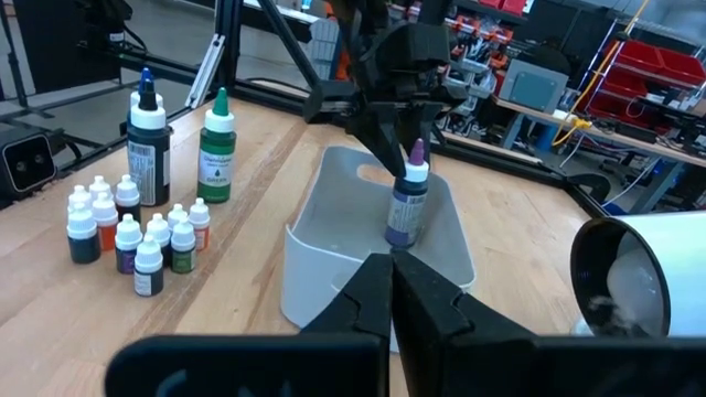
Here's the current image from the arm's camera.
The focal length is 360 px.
The depth of the black-tipped bottle at pixel (x=148, y=132) is 31.7 cm.
For the white cap at pixel (x=148, y=258) versus the purple-tipped bottle at pixel (x=410, y=188), closer to the camera is the white cap.
The real-world length of the black-tipped bottle at pixel (x=148, y=132) comes to approximately 11.8 cm.
A ruler laid along the green-tipped bottle at pixel (x=216, y=153) would read about 11.8 cm.
The direct distance between the white cap at pixel (x=148, y=258) and the purple-tipped bottle at pixel (x=410, y=188) works out to 23.3 cm.
